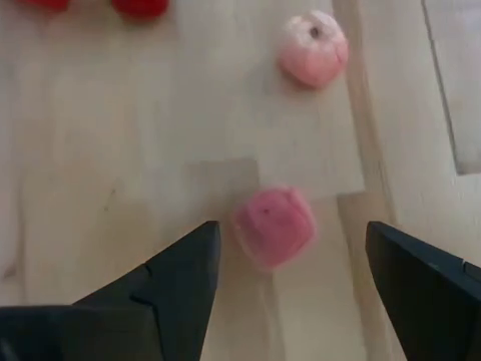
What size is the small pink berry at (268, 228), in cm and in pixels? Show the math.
True size ≈ 2.8 cm
Endpoints: (241, 244), (309, 205)
Size in the image = √((309 - 241)² + (244 - 205)²) = 78 px
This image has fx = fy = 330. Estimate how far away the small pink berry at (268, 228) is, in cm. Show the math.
Distance from the camera = focal length · true size / size in the image = 330 · 2.8 / 78 = 11.8 cm
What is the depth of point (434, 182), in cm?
14.0
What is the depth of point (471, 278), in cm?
6.7
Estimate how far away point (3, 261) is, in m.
0.114
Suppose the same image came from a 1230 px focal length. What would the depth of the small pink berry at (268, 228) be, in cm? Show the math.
Distance from the camera = focal length · true size / size in the image = 1230 · 2.8 / 78 = 44.2 cm
